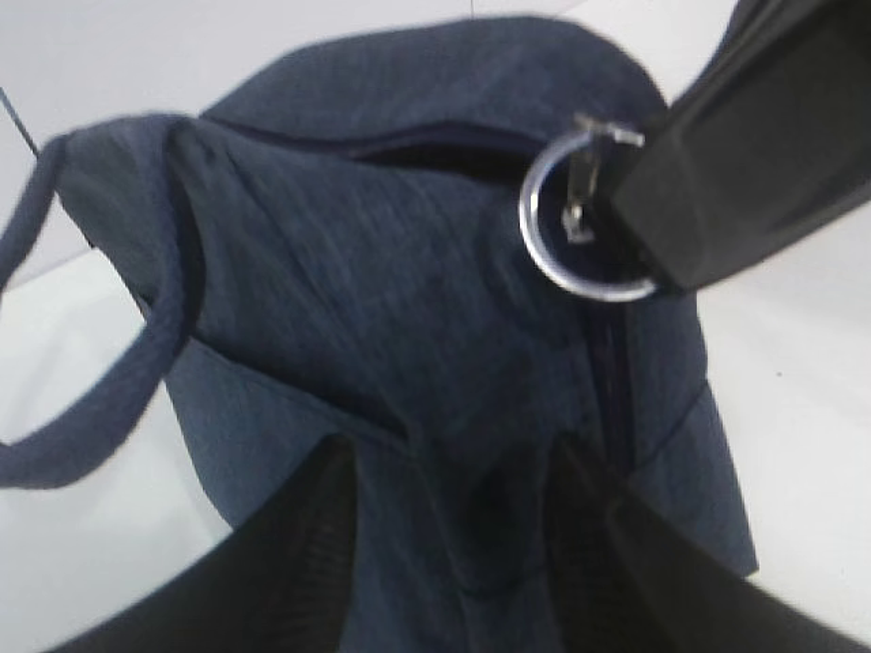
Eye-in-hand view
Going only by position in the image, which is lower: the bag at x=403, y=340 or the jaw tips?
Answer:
The jaw tips
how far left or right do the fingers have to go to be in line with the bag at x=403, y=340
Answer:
Left 0.008m
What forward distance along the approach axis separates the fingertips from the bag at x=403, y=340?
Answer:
0.008m
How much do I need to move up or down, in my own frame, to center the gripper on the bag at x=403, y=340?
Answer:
Up 0.024m
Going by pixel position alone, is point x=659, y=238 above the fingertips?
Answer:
Yes
